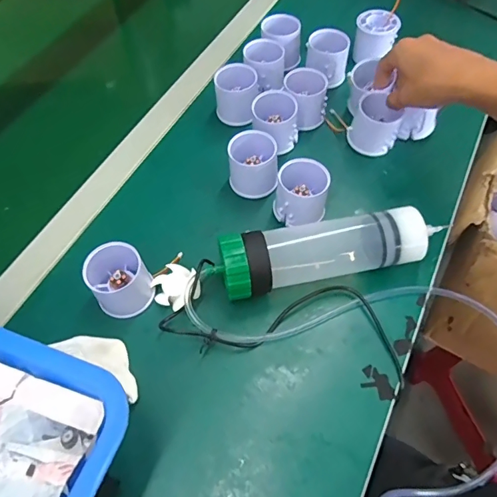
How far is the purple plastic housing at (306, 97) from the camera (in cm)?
54.6
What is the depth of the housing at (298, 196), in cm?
46.6
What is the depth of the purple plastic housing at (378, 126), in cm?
51.9
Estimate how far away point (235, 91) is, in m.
0.528
